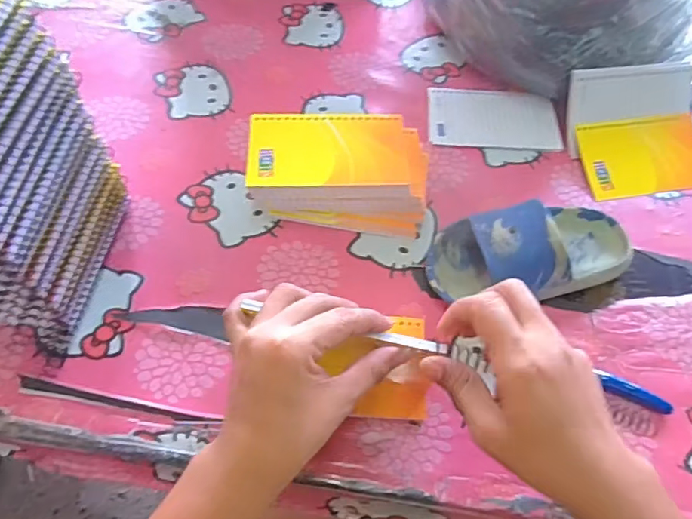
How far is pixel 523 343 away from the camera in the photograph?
0.280 m

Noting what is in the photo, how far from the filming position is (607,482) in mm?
272

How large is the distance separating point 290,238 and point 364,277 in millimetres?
74

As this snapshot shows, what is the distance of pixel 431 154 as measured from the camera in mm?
525

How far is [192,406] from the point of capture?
0.388 metres

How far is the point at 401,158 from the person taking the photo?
1.508 ft

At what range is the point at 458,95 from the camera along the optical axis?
22.25 inches

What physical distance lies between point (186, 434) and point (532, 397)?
0.236 metres

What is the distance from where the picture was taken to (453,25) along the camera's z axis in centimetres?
57.4

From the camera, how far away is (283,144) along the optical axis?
0.450 metres

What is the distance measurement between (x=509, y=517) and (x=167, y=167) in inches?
16.03

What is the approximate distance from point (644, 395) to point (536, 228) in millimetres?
147

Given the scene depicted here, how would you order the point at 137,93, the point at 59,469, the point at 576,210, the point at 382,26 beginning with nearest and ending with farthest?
the point at 59,469 < the point at 576,210 < the point at 137,93 < the point at 382,26

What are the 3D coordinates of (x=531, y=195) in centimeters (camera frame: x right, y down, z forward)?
(17.7, -6.1, 51.0)

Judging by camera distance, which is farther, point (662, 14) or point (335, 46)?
point (335, 46)

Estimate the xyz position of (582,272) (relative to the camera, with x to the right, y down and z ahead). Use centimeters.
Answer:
(19.6, 1.1, 44.0)

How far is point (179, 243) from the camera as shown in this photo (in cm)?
46.7

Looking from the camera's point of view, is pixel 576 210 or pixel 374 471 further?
pixel 576 210

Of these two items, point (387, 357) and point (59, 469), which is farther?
point (59, 469)

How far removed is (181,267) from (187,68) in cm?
25.1

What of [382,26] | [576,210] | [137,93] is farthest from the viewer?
[382,26]

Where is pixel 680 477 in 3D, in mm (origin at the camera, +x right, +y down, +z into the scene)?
(235, 153, 374)

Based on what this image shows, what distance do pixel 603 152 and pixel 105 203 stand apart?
17.86 inches
